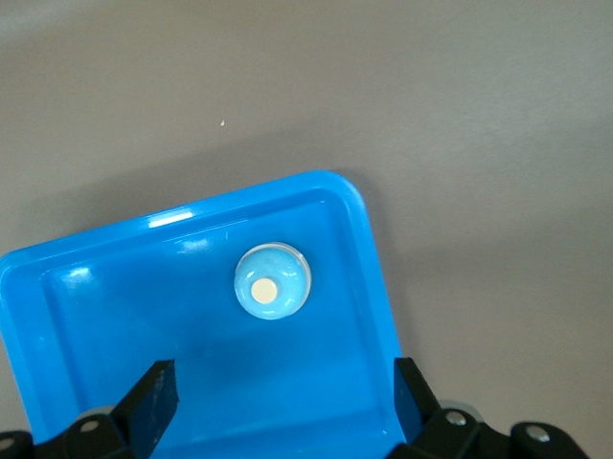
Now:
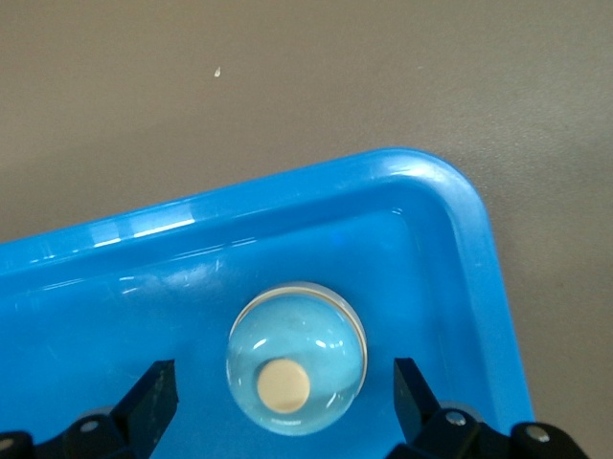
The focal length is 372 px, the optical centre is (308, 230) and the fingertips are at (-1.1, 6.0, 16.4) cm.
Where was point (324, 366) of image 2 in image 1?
[285, 283]
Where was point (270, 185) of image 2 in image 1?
[252, 192]
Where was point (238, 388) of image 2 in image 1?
[240, 293]
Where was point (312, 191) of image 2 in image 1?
[275, 194]
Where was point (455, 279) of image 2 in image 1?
[350, 237]
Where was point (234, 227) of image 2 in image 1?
[234, 213]
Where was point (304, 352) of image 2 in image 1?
[275, 276]
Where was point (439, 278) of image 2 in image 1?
[345, 237]
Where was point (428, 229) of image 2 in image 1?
[339, 211]
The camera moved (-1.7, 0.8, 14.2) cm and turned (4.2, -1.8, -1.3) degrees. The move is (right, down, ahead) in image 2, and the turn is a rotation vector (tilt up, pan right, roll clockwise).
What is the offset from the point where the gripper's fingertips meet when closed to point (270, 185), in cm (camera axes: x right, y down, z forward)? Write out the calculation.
In image 1: (252, 192)
Lens distortion: small
With the camera's turn undone = (252, 192) rotated by (-4.2, 1.8, 1.3) degrees = (265, 218)
Disparity in y = 218 - 185 = 33 px
Pixels from centre = 218 - 230 = -12 px
Depth = (focal length * move down - pixels from centre * move ahead) / disparity = (372 * 0.8 - (-12) * 14.2) / 33 = (297.6 - (-170.4)) / 33 = 468 / 33 = 14.2 cm
Right of the camera = (x - centre x) * depth / focal length = (270 - 308) * 14.2 / 372 = -1.5 cm
Down from the camera = (y - centre y) * depth / focal length = (185 - 230) * 14.2 / 372 = -1.7 cm
From the fingertips = (right, down, depth) - fingertips = (-1.5, -1.7, 14.2) - (-1.1, 6.0, 16.4) = (-0.4, -7.7, -2.2) cm
Between the fingers? no
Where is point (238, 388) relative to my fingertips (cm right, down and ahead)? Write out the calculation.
In image 1: (240, 293)
Lens distortion: small
With the camera's turn undone = (240, 293) rotated by (-4.2, 1.8, 1.3) degrees = (249, 320)
Disparity in y = 320 - 388 = -68 px
Pixels from centre = 320 - 230 = 90 px
Depth = (focal length * move down - pixels from centre * move ahead) / disparity = (372 * 0.8 - 90 * 14.2) / (-68) = (297.6 - 1278) / (-68) = -980.4 / (-68) = 14.4 cm
Right of the camera = (x - centre x) * depth / focal length = (238 - 308) * 14.4 / 372 = -2.7 cm
Down from the camera = (y - centre y) * depth / focal length = (388 - 230) * 14.4 / 372 = 6.1 cm
From the fingertips = (right, down, depth) - fingertips = (-2.7, 6.1, 14.4) - (-1.1, 6.0, 16.4) = (-1.6, 0.1, -2.0) cm
Between the fingers? yes
